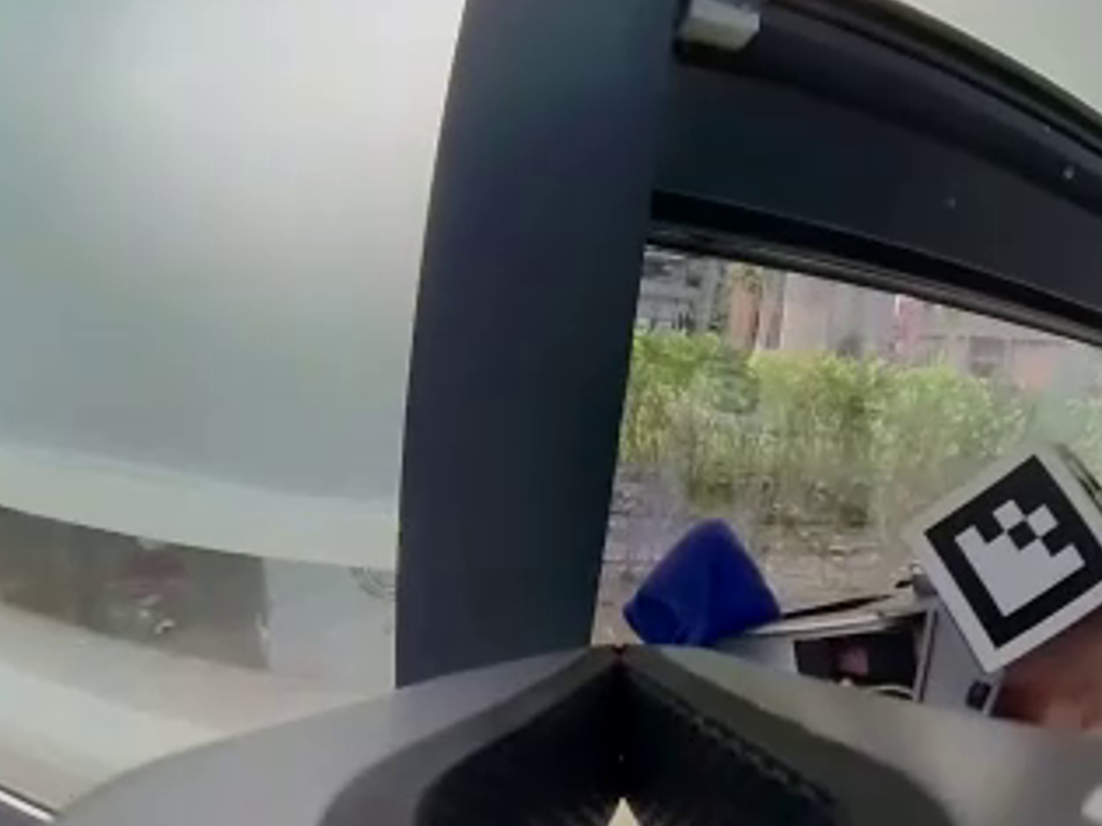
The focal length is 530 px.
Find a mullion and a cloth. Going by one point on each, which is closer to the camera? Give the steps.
Mullion: at (568, 110), depth ≈ 17.0 cm
Cloth: at (704, 586), depth ≈ 25.5 cm
Comparison: 17.0 < 25.5
Closer to the camera: mullion
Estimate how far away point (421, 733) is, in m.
0.071
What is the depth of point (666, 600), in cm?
25.0
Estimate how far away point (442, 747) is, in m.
0.067
